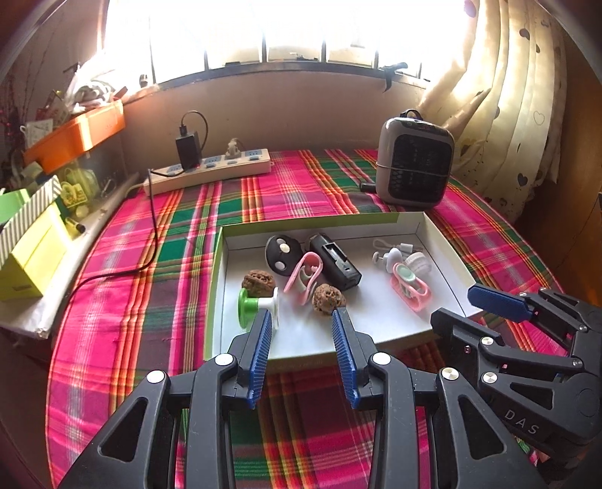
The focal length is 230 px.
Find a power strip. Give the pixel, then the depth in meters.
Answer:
[211,171], 0.377 meters

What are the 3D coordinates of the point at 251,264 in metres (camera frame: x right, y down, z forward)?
(-0.052, 0.009, 0.239)

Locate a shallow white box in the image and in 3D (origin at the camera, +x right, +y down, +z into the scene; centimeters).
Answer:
(444,245), at (15.8, -1.2, 22.1)

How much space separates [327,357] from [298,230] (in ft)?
0.470

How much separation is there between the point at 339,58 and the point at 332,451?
682mm

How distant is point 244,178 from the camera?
0.392 metres

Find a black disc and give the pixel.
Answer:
(282, 254)

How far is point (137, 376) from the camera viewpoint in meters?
0.146

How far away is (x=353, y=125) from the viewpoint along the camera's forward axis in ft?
1.678

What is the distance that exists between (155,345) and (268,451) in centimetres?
13.3

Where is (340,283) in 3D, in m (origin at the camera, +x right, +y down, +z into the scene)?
(0.036, 0.025, 0.205)

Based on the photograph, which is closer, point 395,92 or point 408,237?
point 408,237

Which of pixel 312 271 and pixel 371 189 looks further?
pixel 371 189

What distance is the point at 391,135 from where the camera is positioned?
0.262 m

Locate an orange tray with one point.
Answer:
[75,132]

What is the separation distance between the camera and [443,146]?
0.830 ft

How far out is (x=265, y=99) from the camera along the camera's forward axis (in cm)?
44.7

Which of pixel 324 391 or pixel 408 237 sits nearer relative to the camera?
pixel 324 391

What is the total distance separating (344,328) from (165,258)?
0.237 meters

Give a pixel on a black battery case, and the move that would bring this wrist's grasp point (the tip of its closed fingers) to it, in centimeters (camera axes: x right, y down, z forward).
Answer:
[335,261], offset (3.2, -2.9, 8.3)

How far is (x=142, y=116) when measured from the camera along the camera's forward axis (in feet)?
1.291

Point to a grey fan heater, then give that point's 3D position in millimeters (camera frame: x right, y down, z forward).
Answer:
(414, 164), at (157, -127, 276)

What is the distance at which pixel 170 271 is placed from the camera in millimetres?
234
